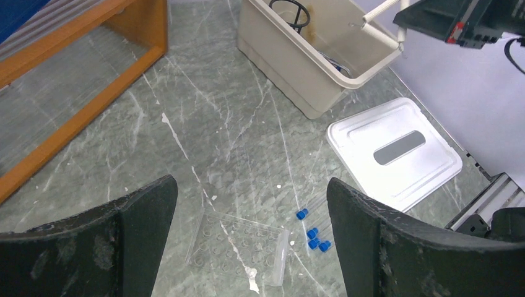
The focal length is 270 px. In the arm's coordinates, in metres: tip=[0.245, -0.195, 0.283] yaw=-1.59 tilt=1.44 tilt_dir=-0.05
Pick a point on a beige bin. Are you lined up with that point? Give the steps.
Beige bin: at (303, 74)
Going straight down, the gripper lands at: (202, 260)
Offset right in the picture ≈ 0.129 m
Offset up in the picture ≈ 0.301 m
Picture right, in the arm's axes = (cos(yaw), sin(yaw)) = (cos(-1.59), sin(-1.59)) = (-0.019, -1.000)
Picture up, in the arm's axes = (-sin(yaw), cos(yaw)) = (1.000, -0.019)
Move = offset right × picture right + offset up × picture up = 0.129 × (-0.019, -1.000) + 0.301 × (1.000, -0.019) = (0.299, -0.135) m
New position = tip + move = (0.245, -0.195) + (0.299, -0.135) = (0.544, -0.330) m
Length of the move = √(0.299² + (-0.135)²) = 0.328 m
Lined up (within 0.02 m)? 0.328 ≥ 0.02, so no
